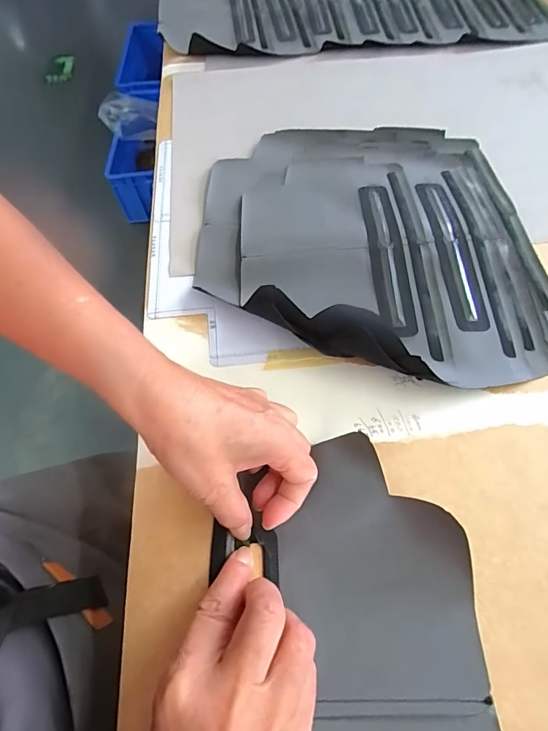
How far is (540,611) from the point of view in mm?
254

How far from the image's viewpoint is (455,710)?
232 millimetres

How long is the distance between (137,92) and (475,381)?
5.535 feet

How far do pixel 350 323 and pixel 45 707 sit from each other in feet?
1.011

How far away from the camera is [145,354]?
8.55 inches

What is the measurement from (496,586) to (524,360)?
0.574 feet

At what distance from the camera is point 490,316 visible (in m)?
0.350

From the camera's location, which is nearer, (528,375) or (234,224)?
(528,375)

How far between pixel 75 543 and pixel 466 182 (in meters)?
0.517

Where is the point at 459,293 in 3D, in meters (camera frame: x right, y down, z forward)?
(0.160, -0.062, 0.355)

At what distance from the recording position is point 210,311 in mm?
368

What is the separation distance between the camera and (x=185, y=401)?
0.705 ft

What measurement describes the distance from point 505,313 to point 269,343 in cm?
20.3

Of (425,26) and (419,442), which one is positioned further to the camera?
(425,26)

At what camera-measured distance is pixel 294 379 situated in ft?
1.106

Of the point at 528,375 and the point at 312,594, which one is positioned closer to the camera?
the point at 312,594

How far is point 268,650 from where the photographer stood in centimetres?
20.0

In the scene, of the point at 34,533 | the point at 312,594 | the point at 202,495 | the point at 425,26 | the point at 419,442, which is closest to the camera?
the point at 202,495

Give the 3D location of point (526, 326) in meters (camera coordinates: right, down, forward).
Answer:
(0.213, -0.033, 0.348)

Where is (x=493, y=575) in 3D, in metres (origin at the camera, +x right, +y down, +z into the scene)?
(0.140, 0.134, 0.264)

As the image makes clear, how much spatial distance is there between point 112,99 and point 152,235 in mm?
1330

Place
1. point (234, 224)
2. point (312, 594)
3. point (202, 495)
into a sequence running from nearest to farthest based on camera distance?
point (202, 495), point (312, 594), point (234, 224)

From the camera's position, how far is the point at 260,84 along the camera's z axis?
55.1 cm
